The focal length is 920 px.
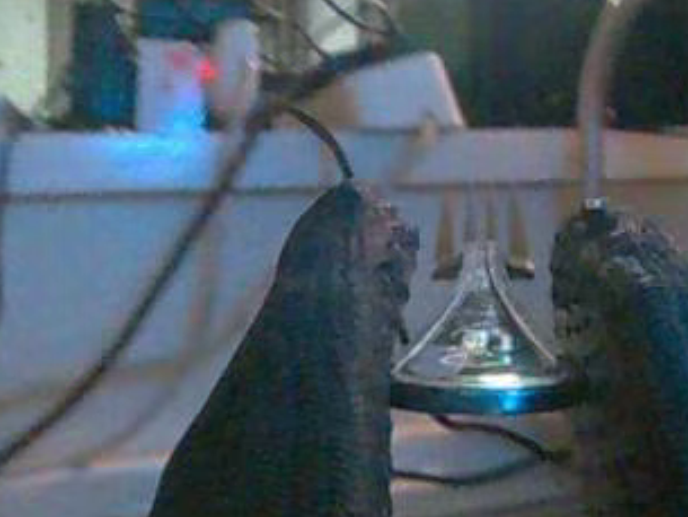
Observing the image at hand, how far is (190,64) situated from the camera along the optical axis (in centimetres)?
60.2

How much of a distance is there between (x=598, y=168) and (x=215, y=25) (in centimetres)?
27.1

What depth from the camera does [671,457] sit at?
66mm

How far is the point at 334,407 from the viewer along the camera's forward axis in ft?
0.224

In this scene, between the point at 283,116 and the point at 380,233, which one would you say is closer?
the point at 380,233

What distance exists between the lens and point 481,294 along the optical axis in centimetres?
11.3

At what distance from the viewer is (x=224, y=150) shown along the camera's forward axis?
553mm

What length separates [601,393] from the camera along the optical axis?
0.263 feet

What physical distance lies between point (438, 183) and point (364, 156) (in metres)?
0.060

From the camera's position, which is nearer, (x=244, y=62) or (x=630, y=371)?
(x=630, y=371)

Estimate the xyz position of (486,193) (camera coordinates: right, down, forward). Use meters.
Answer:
(0.098, -0.045, 0.621)

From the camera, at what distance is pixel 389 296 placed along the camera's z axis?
0.285 ft

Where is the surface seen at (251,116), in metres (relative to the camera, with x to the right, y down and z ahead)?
(-0.056, -0.088, 0.564)

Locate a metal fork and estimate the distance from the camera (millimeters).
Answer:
(481, 384), 92 millimeters

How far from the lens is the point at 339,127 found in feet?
1.881

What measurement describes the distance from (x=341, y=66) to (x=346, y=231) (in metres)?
0.501

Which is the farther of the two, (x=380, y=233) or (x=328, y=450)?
(x=380, y=233)

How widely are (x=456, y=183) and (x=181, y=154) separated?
0.182 meters
